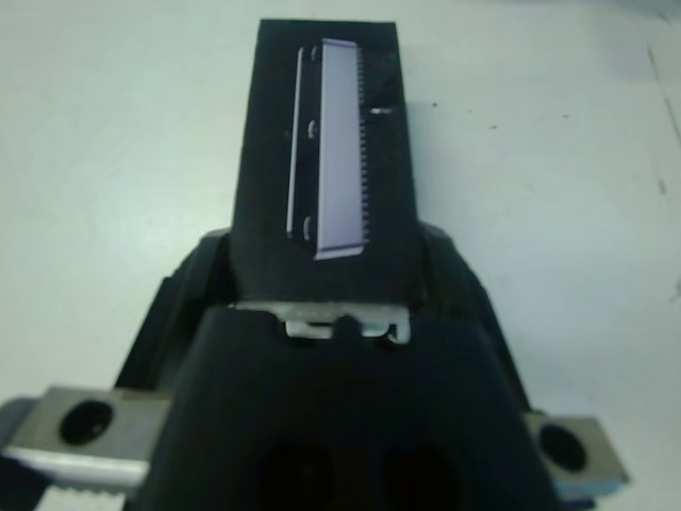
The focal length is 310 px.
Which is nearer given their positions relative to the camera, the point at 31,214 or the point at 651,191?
the point at 651,191

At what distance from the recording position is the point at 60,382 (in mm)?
160

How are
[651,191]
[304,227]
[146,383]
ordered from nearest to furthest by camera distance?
[146,383], [304,227], [651,191]

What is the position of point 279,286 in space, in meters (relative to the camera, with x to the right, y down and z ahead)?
(-0.012, 0.009, 0.092)

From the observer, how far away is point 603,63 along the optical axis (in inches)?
6.36

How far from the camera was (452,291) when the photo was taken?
8.0 cm

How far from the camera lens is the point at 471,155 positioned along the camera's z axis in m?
0.16

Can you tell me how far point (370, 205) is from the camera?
0.10 meters

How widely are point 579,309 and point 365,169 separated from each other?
4.95 inches

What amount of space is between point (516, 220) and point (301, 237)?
0.385 feet

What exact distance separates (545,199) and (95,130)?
246 millimetres

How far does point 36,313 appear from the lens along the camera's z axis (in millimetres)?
166

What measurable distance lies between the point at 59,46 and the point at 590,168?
1.031 feet

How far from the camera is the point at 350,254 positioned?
9.4 centimetres

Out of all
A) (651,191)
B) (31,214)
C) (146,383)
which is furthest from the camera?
(31,214)

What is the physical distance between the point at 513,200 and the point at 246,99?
0.15 metres

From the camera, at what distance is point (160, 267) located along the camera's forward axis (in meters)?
0.16

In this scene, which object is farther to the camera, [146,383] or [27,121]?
[27,121]

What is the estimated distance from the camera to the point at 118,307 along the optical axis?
163mm

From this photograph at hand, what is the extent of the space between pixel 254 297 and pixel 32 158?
189 millimetres

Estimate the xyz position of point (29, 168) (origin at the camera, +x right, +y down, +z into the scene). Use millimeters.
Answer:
(-171, -52, 180)

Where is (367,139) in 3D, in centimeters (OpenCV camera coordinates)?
(1.6, -3.9, 10.6)

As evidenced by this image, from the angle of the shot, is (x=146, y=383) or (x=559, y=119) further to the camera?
(x=559, y=119)
